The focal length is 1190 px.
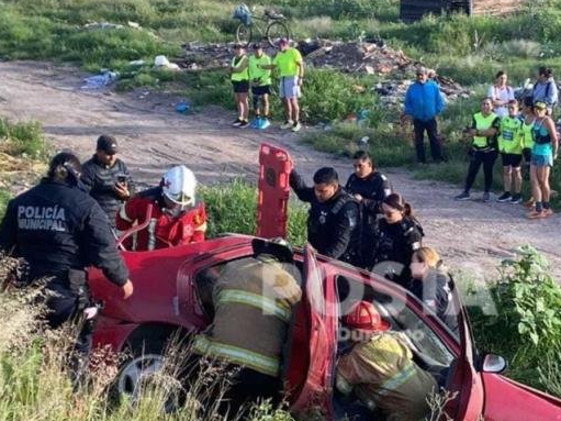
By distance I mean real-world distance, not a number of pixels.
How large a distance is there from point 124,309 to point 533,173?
8620 millimetres

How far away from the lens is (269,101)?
20.5m

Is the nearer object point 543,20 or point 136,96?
point 136,96

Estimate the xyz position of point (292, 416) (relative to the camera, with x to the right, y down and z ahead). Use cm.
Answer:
(7, 112, 653)

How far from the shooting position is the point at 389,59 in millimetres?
23630

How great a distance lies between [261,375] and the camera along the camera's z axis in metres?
6.61

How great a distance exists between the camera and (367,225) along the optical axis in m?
10.5

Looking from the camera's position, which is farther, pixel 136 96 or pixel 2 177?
pixel 136 96

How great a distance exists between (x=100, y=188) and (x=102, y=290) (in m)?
3.06

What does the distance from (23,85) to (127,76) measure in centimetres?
199

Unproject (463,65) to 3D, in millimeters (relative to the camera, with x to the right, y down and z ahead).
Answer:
(3584, -2840, 23179)

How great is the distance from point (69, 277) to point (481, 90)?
14.4m

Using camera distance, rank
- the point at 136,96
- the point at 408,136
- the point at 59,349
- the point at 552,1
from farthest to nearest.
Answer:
the point at 552,1, the point at 136,96, the point at 408,136, the point at 59,349

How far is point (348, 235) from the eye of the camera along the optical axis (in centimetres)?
984

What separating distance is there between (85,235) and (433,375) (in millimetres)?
2304

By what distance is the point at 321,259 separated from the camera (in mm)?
7341

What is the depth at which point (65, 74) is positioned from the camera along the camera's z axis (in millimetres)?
24515

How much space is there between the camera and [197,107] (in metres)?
21.2

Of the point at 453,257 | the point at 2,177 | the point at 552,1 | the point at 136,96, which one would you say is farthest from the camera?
the point at 552,1

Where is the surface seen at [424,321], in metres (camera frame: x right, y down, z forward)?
(0.88, 0.68, 7.28)

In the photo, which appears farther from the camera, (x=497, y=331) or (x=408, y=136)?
(x=408, y=136)

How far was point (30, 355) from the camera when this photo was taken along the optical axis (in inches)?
241

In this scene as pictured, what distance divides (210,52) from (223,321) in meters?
19.3
